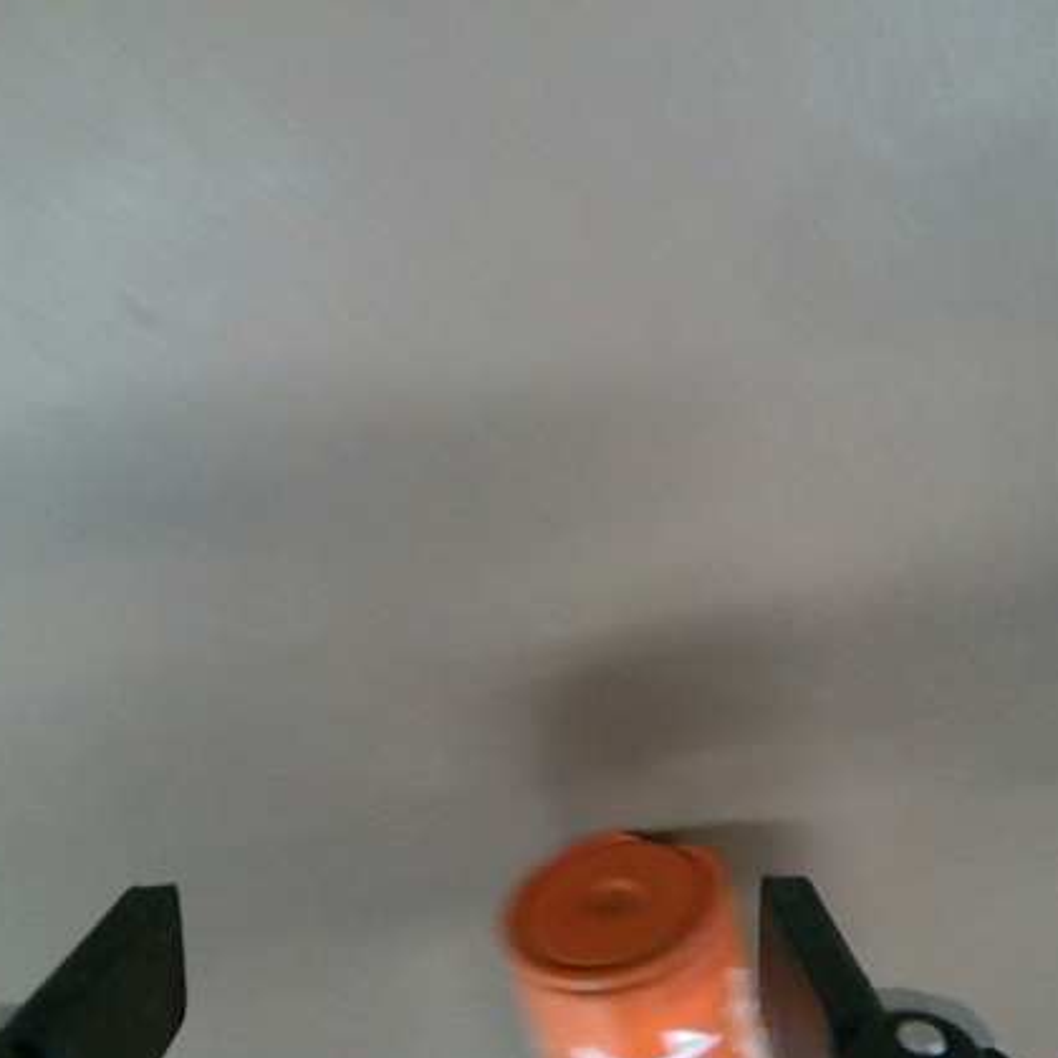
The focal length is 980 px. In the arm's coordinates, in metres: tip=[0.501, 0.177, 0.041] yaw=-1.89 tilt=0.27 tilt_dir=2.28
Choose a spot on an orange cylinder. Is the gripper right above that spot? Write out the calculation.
Orange cylinder: at (640, 980)
Spot straight below the gripper: (520, 758)
Offset right in the picture ≈ 0.027 m
Offset up in the picture ≈ -0.024 m
Picture right, in the arm's axes = (cos(yaw), sin(yaw)) = (cos(-1.89), sin(-1.89)) = (-0.314, -0.949)
Picture up, in the arm's axes = (-sin(yaw), cos(yaw)) = (0.949, -0.314)
Move = offset right × picture right + offset up × picture up = 0.027 × (-0.314, -0.949) + (-0.024) × (0.949, -0.314) = (-0.031, -0.018) m
Goal = tip + move = (0.501, 0.177) + (-0.031, -0.018) = (0.470, 0.159) m
Length of the move = √((-0.031)² + (-0.018)²) = 0.036 m
Lined up (within 0.02 m)? 0.036 ≥ 0.02, so no
